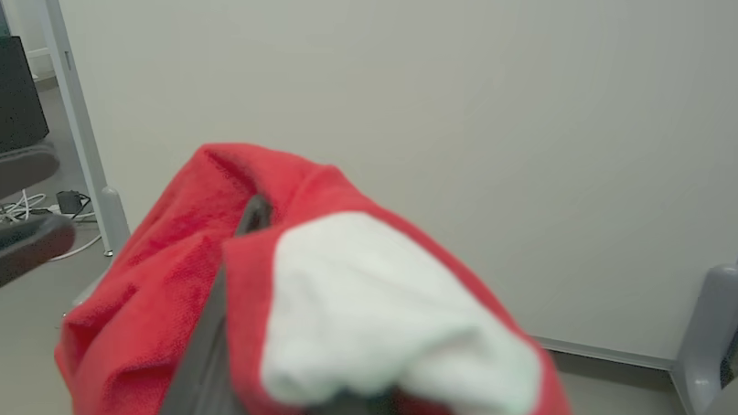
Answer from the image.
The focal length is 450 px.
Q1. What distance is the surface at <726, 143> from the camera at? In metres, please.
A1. I'd say 0.56 metres.

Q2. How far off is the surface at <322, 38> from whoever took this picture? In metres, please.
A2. About 0.59 metres from the camera.

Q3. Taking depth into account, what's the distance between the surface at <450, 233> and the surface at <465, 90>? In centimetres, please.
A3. That's roughly 21 centimetres.

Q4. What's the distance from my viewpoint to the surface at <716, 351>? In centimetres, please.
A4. Around 68 centimetres.

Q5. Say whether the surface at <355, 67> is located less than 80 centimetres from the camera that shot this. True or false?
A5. true

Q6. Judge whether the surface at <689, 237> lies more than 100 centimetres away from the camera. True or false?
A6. false

